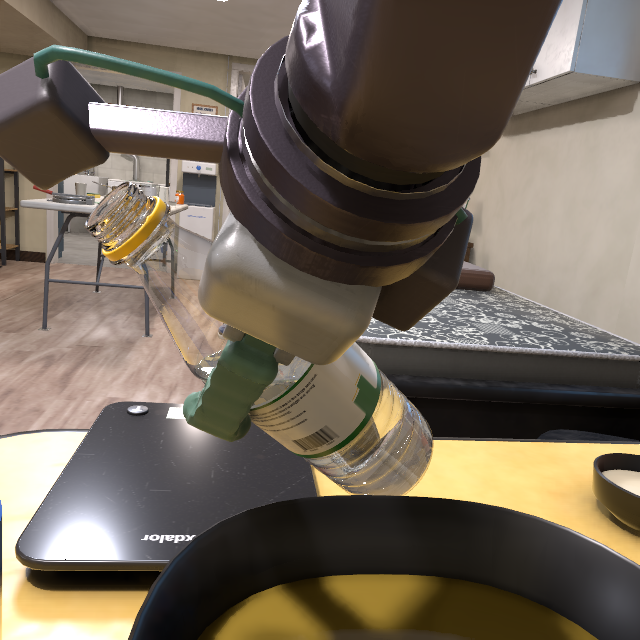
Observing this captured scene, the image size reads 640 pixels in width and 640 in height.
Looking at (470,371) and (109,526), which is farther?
(470,371)

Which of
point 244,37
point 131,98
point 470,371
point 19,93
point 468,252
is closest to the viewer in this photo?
point 19,93

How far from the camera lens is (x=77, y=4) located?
13.849 feet

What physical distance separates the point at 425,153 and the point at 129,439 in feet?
1.209

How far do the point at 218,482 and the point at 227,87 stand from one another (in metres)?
5.641

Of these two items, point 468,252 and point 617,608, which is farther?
point 468,252

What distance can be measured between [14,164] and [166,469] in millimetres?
280

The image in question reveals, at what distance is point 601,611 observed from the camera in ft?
0.796

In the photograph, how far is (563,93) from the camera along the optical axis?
246.6 cm

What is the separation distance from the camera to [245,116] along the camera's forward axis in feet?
0.444

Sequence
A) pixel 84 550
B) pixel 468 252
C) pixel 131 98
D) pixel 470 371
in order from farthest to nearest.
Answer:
pixel 131 98
pixel 468 252
pixel 470 371
pixel 84 550

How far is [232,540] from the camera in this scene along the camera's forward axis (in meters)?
0.237

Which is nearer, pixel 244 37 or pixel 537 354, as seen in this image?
pixel 537 354

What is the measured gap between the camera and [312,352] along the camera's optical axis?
0.162m

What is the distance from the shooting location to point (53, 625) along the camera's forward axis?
0.877ft

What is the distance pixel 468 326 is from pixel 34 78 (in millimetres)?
1707

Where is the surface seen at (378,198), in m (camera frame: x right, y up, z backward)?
(0.014, 0.029, -0.131)

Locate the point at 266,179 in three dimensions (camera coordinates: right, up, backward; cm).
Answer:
(-1.3, 3.4, -13.6)

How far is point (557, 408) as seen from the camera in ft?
5.107

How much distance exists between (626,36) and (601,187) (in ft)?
1.847

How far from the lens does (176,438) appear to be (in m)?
0.432

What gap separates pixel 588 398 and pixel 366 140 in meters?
1.602

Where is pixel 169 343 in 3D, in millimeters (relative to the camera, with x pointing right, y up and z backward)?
(-898, -140, -3327)
